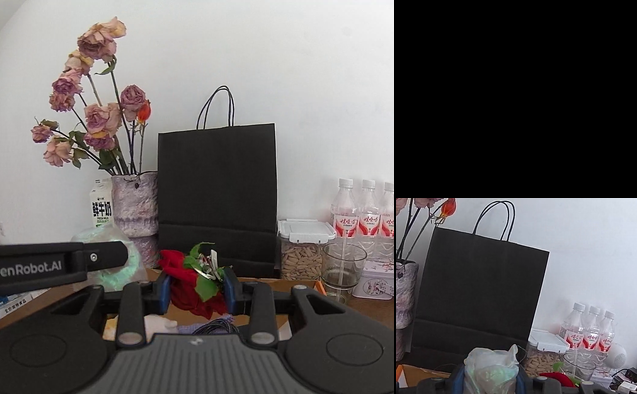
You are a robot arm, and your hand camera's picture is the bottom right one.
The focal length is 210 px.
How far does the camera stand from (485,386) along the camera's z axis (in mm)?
120

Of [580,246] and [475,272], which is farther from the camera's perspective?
[580,246]

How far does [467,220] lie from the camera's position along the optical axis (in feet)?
1.660

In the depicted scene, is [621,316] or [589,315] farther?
[621,316]

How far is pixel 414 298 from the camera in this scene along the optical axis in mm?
448

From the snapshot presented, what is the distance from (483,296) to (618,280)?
0.453 m

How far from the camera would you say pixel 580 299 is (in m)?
0.615

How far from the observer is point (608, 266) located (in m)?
0.623

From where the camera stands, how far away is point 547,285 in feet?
1.919

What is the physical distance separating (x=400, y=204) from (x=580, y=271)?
49.3cm

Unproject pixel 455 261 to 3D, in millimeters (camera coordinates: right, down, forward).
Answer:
(-124, -72, 423)

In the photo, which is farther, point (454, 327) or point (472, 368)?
point (454, 327)

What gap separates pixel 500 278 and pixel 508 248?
0.213 ft

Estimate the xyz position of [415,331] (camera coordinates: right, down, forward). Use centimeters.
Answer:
(-21.7, 7.3, 41.4)

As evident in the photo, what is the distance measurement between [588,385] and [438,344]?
1.312 ft

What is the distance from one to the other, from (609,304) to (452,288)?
0.487 m

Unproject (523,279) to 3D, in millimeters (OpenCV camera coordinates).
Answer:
(14, -35, 447)

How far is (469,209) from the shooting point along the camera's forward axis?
50.4 centimetres

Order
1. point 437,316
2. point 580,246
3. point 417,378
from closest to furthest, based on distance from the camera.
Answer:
point 417,378
point 437,316
point 580,246

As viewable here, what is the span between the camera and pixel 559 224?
56.6 cm

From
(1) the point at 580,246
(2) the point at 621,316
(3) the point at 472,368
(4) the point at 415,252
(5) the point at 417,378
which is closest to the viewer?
(3) the point at 472,368

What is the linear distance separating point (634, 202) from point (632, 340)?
495 millimetres

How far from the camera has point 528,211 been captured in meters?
0.541
